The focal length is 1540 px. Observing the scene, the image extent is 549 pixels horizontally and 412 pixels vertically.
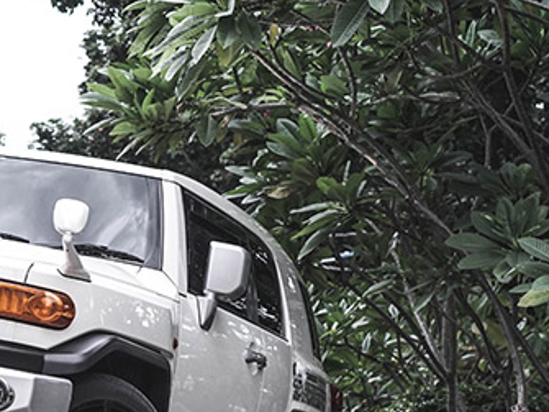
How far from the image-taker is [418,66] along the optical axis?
9.20 meters

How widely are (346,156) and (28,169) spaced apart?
288cm

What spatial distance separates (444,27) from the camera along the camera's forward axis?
28.6 ft

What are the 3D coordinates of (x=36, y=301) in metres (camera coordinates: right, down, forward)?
(-0.94, 0.37, 6.02)

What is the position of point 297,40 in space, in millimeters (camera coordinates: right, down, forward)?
(134, -990, 9353)

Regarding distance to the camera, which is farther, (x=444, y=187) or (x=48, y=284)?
(x=444, y=187)

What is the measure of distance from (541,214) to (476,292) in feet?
7.51

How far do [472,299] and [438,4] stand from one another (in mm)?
3292

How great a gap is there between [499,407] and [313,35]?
377 centimetres

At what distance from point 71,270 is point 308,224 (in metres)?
3.45

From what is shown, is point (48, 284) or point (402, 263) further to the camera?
point (402, 263)

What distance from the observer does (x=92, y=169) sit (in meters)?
7.38

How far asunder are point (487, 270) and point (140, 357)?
99.8 inches

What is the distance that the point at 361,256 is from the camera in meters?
10.3

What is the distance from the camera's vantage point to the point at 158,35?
865 cm

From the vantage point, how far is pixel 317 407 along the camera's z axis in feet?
28.9

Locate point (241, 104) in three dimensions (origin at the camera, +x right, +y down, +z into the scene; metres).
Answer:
(-0.21, -0.65, 9.98)

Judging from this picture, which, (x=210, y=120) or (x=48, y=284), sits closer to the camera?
(x=48, y=284)

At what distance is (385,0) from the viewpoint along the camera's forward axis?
24.0 ft

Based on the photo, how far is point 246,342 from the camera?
7.76m

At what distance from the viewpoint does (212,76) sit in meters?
9.51
